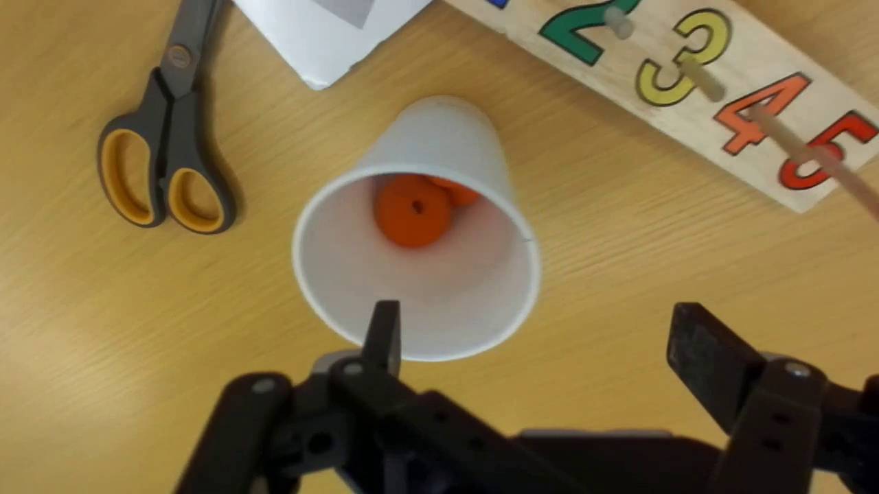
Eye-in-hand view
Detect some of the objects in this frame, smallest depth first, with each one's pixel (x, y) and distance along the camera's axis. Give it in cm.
- wooden number board: [627, 51]; 21.0 cm
- white cup: [463, 293]; 21.8 cm
- orange wooden bead: [411, 210]; 24.9 cm
- scissors: [166, 124]; 26.4 cm

